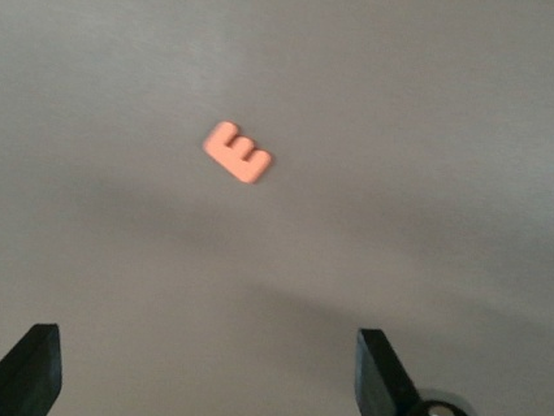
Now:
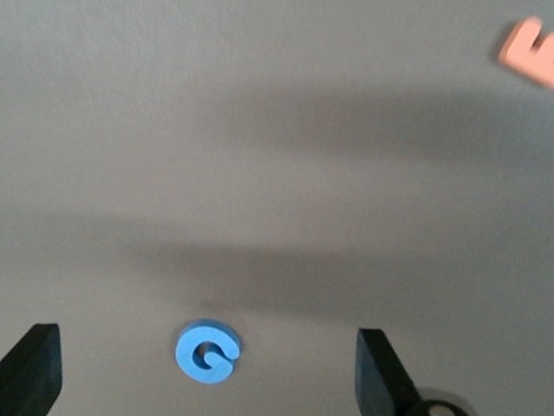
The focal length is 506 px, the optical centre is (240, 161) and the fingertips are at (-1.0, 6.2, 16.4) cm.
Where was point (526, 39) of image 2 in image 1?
[222, 137]
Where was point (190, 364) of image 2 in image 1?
out of view
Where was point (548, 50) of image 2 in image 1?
[237, 149]
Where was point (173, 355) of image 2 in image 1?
out of view
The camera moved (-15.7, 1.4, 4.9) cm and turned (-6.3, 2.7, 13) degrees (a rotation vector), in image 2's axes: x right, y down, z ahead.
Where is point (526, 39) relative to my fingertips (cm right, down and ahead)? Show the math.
In image 1: (222, 137)
Lens distortion: small
With the camera's turn undone = (222, 137) rotated by (6.3, -2.7, -13) degrees = (187, 89)
Shift in x = 187 − 526 = -339 px
Pixels from centre = 187 − 240 = -53 px
Depth = (focal length × move right − pixels from centre × move ahead) / shift = (506 × (-15.7) − (-53) × 4.9) / (-339) = (-7944.2 − (-259.7)) / (-339) = -7684.5 / (-339) = 22.7 cm
Right of the camera = (x − centre x) × depth / focal length = (526 − 240) × 22.7 / 506 = 12.8 cm
Down from the camera = (y − centre y) × depth / focal length = (39 − 161) × 22.7 / 506 = -5.5 cm
Offset = (right, down, depth) − fingertips = (12.8, -5.5, 22.7) − (-1.0, 6.2, 16.4) = (13.8, -11.7, 6.3) cm
Between the fingers? no
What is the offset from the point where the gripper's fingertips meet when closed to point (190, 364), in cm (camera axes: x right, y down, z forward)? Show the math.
In image 1: out of view, so can't triangulate
Depth by eye ≈ 26.4 cm
Right of the camera = (x − centre x) × depth / focal length = (190 − 240) × 26.4 / 506 = -2.6 cm
Down from the camera = (y − centre y) × depth / focal length = (364 − 161) × 26.4 / 506 = 10.6 cm
Offset = (right, down, depth) − fingertips = (-2.6, 10.6, 26.4) − (-1.0, 6.2, 16.4) = (-1.6, 4.4, 10.0) cm
Between the fingers? no
